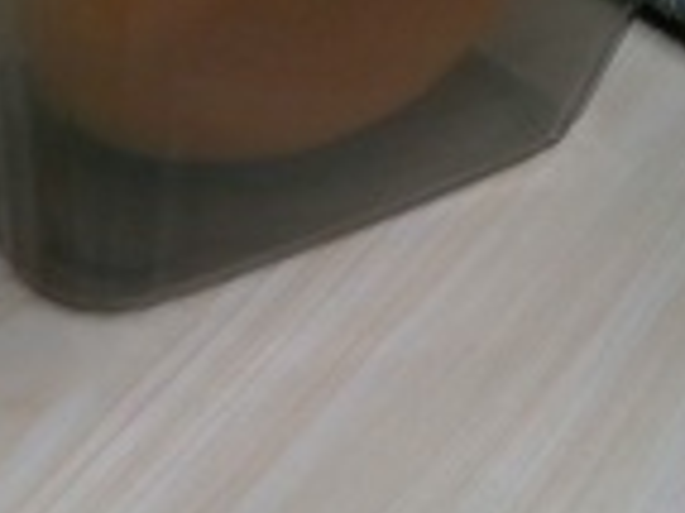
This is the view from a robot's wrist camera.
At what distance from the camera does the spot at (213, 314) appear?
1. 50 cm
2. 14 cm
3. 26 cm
3
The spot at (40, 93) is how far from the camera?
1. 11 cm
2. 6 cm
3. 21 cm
3
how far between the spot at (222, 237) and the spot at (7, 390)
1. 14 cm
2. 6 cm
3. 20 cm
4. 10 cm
2
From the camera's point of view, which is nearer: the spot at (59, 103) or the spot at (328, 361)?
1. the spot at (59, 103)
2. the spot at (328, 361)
1
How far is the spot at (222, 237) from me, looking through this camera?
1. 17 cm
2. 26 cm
2
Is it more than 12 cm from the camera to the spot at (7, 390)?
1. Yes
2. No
1
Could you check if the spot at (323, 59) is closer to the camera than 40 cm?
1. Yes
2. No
1
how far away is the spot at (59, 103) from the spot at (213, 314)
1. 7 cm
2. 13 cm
1
